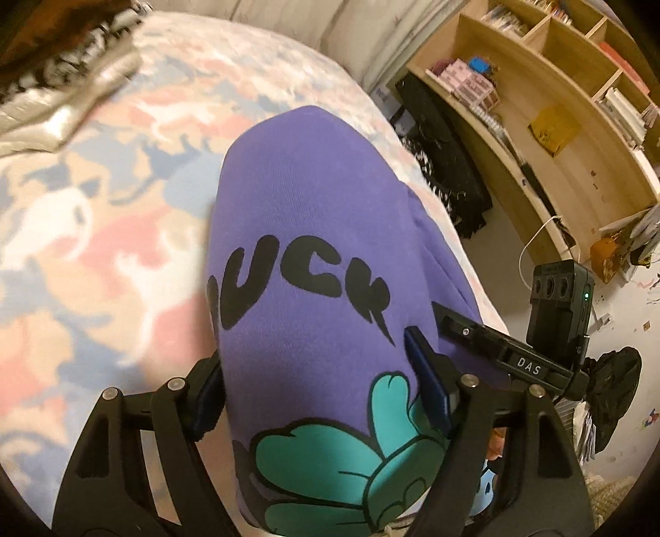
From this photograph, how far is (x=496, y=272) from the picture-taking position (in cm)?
105.8

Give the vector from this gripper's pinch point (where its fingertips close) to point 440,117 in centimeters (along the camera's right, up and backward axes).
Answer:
(57.4, 76.1, -89.2)

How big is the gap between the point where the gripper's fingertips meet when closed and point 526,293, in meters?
1.237

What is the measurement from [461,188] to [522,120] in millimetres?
534

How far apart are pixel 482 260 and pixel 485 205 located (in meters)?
0.283

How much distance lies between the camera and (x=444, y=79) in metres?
0.988

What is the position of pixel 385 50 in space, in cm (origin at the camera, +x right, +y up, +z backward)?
(34.8, 121.2, -104.6)

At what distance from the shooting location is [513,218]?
3.142ft

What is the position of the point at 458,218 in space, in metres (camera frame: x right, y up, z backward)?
(0.661, 0.222, -1.127)

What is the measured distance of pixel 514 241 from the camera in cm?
97.4

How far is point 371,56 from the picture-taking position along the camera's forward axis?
107.9 cm

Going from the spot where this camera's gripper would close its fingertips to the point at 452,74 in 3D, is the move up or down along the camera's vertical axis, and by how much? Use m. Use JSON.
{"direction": "up", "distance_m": 1.042}

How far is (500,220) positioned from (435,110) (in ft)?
2.100

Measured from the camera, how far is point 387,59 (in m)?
1.090

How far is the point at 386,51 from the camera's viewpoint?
1.047 meters

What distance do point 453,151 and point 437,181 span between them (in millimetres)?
174

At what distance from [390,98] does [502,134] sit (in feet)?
2.281

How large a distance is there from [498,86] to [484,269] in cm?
101.7

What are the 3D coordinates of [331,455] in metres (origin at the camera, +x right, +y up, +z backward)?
(0.002, -0.057, -0.061)

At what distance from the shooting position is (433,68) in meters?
1.016

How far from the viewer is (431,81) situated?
1.012 m
